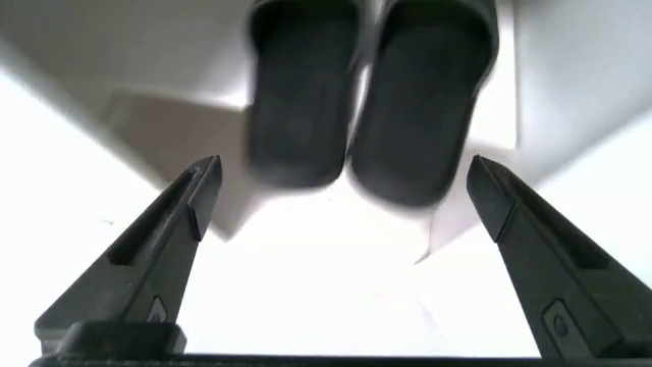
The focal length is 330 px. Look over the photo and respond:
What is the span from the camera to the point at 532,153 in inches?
7.19

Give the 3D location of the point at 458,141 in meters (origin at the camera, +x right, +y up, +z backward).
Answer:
(0.087, 0.026, -0.210)

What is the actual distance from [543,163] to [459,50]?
0.095 metres

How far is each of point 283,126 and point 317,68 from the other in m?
0.051

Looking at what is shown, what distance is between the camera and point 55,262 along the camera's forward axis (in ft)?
1.882

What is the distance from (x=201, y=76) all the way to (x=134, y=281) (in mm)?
229

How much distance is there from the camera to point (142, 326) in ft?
0.204

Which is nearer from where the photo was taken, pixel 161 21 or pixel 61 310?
pixel 61 310

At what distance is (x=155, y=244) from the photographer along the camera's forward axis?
84 mm

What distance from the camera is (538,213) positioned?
0.094 metres

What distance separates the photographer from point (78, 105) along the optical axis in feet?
0.653

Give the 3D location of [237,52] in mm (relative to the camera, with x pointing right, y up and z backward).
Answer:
(-69, 106, -273)

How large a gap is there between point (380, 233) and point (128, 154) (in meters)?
0.294

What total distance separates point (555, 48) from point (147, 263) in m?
0.220

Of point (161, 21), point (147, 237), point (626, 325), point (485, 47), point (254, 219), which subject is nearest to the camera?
point (626, 325)

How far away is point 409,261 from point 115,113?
1.107ft

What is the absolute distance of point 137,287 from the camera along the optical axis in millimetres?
72

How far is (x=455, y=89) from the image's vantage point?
0.217 metres

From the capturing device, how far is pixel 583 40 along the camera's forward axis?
158 millimetres

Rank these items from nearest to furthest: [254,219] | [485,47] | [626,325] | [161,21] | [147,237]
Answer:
[626,325]
[147,237]
[485,47]
[161,21]
[254,219]

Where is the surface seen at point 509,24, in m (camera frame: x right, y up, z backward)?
(0.144, 0.120, -0.252)

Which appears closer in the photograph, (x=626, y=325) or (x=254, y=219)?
(x=626, y=325)
